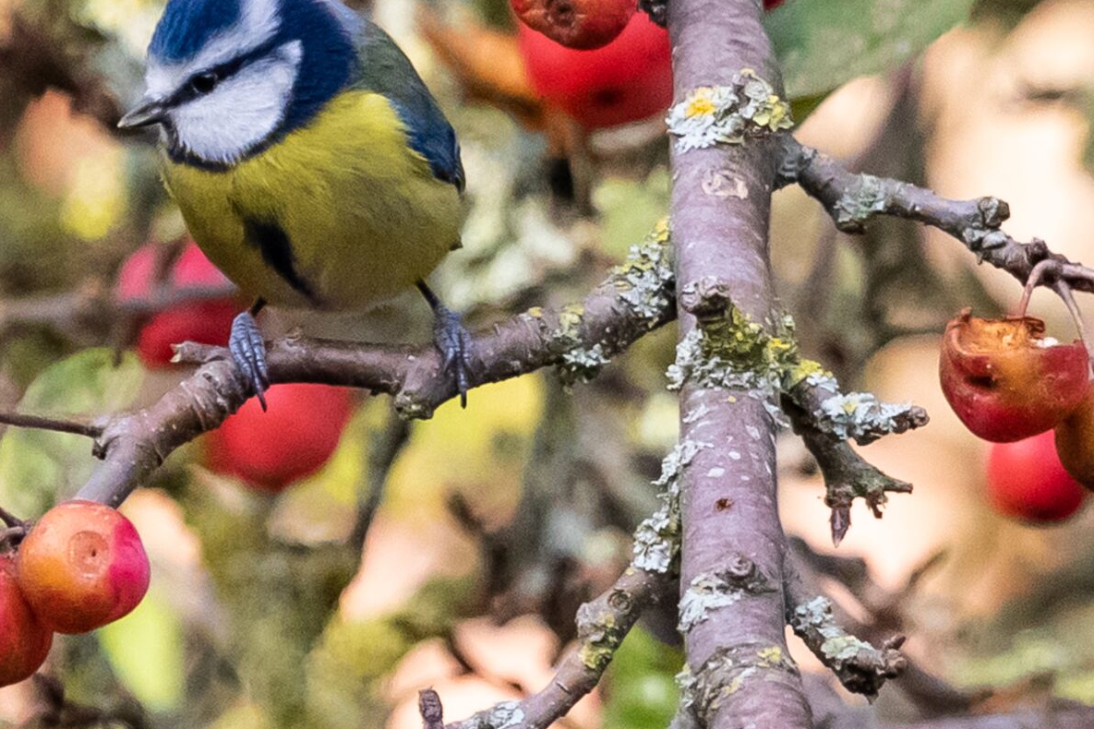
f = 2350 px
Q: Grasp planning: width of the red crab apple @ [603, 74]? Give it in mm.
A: 25 mm
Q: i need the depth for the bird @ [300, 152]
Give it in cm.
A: 42.5 cm
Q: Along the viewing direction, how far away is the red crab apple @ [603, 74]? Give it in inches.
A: 15.8 in
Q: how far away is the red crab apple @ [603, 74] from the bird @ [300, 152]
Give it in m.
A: 0.060 m
